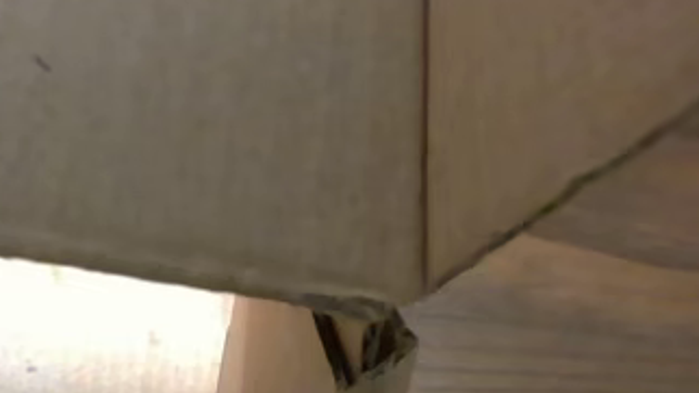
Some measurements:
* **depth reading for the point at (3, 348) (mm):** 146
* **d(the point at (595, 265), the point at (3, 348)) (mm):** 134
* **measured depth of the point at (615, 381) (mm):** 175
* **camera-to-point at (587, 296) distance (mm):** 168
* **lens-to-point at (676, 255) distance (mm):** 169
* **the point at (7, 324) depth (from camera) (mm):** 145
